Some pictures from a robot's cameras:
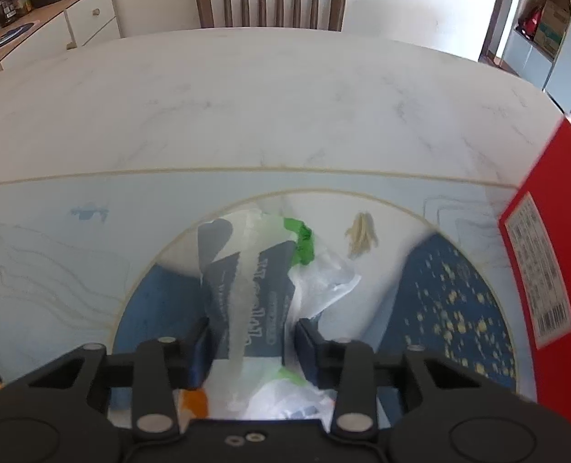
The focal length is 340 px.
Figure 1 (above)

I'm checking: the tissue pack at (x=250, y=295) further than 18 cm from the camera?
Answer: No
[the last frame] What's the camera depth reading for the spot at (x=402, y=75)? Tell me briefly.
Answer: Around 36.0 cm.
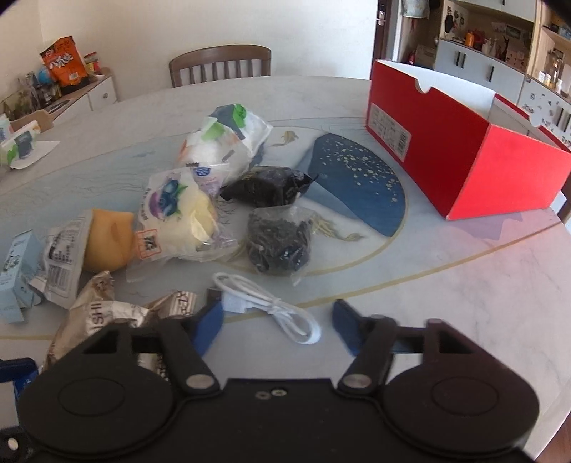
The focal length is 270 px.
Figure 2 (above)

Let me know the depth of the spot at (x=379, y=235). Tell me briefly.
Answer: Depth: 21.3 cm.
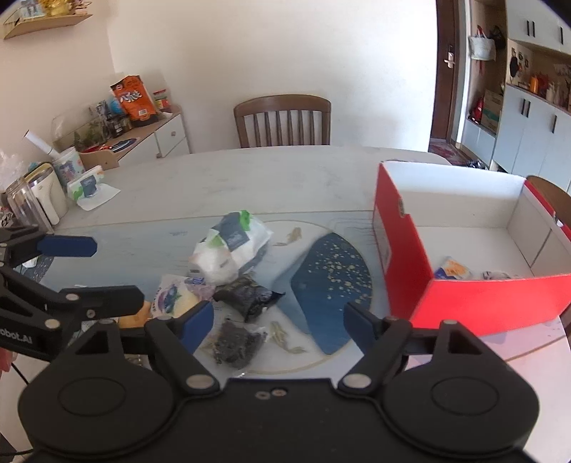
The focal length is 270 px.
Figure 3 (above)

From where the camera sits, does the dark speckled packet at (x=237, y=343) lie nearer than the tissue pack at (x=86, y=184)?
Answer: Yes
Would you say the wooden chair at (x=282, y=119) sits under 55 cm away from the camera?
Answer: No
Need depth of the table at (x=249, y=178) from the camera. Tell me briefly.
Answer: Looks like 54.5 cm.
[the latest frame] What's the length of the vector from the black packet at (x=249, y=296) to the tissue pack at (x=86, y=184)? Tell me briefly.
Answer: Estimated: 58.1 cm.
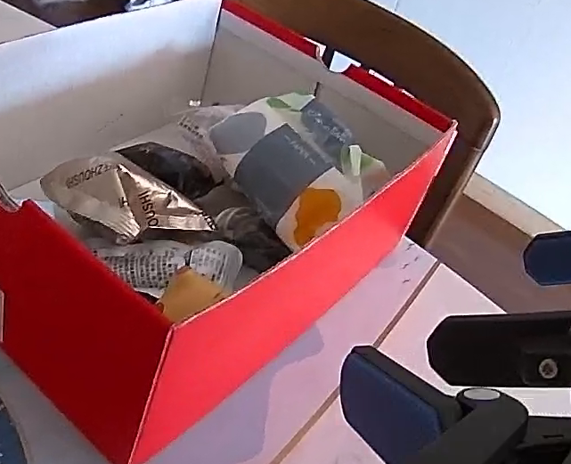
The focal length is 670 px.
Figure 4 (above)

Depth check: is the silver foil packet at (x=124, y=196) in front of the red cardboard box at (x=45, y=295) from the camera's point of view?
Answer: No
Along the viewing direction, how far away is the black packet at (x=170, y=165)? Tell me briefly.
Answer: About 42.8 cm from the camera.
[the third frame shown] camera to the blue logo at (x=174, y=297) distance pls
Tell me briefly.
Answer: Approximately 27.1 cm.
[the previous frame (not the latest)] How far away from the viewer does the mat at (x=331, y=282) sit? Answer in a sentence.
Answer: That's 32.5 cm.
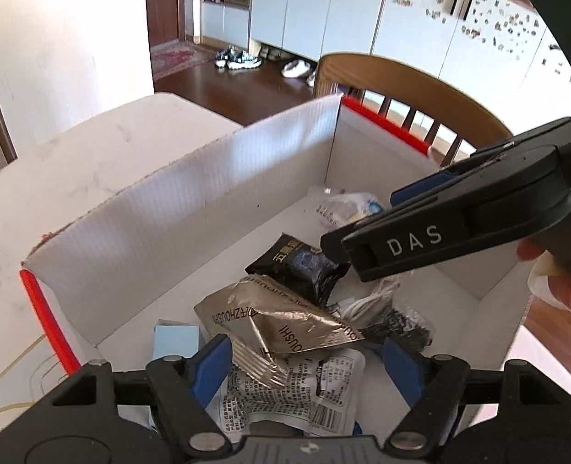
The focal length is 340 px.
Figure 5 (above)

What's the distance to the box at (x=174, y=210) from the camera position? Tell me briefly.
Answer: About 22.4 cm.
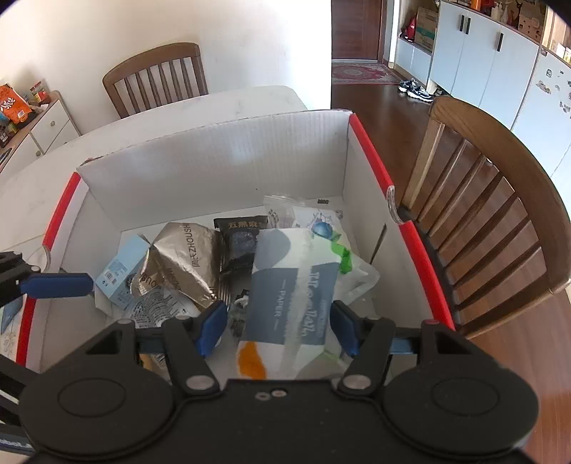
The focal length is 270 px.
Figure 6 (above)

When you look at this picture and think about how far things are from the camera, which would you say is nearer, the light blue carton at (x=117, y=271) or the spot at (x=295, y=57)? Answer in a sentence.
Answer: The light blue carton at (x=117, y=271) sits closer.
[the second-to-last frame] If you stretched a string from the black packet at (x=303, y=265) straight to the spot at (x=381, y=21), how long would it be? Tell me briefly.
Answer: About 182.5 cm.
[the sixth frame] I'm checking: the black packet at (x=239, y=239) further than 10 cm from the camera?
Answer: Yes
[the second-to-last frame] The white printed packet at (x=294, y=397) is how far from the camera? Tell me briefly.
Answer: About 18.9 cm.
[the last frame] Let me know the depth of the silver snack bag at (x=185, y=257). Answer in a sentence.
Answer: It's 20.6 cm away.
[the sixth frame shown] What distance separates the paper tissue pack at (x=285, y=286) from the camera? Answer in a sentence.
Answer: Its depth is about 12.6 cm.
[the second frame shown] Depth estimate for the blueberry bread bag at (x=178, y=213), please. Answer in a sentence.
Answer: I'd say 17.4 cm.
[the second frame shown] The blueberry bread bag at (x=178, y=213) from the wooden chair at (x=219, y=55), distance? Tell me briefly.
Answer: Straight line: 112.2 cm.
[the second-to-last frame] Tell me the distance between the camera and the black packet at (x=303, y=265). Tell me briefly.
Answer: Looks like 25.2 cm.
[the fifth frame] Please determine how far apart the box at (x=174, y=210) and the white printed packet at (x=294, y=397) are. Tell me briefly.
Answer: Roughly 14.3 cm in a straight line.
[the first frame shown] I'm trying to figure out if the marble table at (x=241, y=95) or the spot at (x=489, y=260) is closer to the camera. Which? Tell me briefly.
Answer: The spot at (x=489, y=260).
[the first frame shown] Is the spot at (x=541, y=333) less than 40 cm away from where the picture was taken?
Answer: Yes
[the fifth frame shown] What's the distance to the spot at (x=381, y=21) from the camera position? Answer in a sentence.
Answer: The spot at (x=381, y=21) sits about 156.0 cm away.
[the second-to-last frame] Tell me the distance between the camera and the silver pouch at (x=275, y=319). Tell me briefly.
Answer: Looks like 19.7 cm.
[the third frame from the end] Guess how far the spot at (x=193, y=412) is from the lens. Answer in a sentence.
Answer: It's about 31.1 cm away.
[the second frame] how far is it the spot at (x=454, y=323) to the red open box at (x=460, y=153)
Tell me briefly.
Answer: Around 14.6 cm.
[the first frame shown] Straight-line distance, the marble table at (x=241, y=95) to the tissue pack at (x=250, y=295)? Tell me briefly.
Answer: 25.3 cm
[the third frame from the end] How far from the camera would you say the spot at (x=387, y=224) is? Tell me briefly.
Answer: Roughly 40.7 cm.
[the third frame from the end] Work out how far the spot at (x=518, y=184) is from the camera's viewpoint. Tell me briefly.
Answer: Approximately 202.6 cm.
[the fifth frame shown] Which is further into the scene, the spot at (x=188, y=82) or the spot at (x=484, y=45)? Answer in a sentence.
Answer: The spot at (x=188, y=82) is the farther one.
